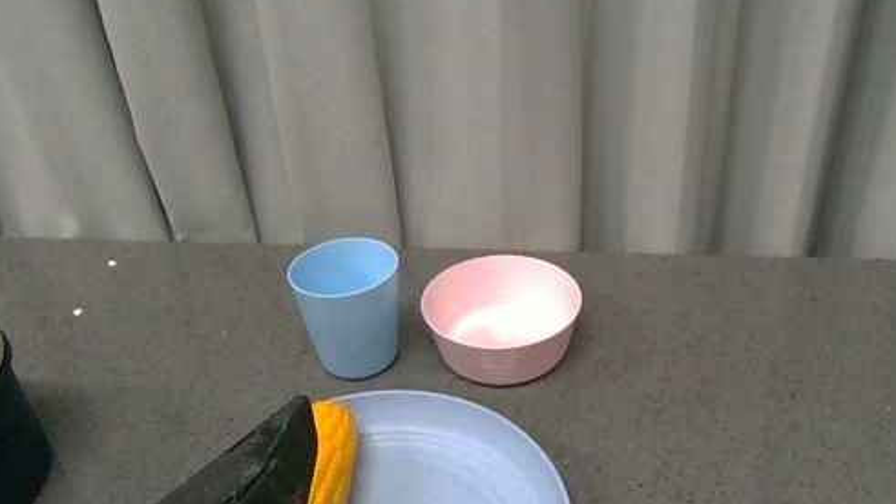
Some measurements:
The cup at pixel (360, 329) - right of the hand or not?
no
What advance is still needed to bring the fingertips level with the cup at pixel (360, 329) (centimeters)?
~33.3 centimeters
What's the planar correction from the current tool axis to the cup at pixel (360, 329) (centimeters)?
13.5 centimeters to the left / 23.0 centimeters down
